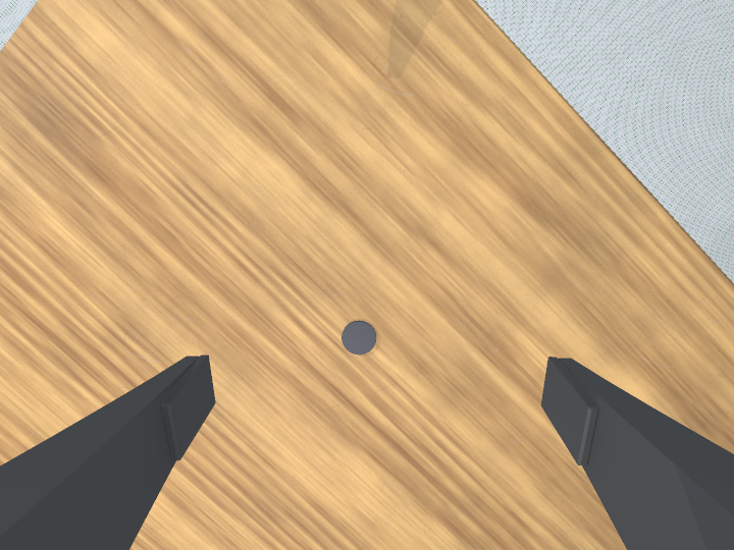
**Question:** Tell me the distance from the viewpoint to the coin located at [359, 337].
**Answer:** 0.245 metres

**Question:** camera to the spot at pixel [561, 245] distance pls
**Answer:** 0.234 metres

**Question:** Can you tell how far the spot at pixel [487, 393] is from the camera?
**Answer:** 0.250 metres

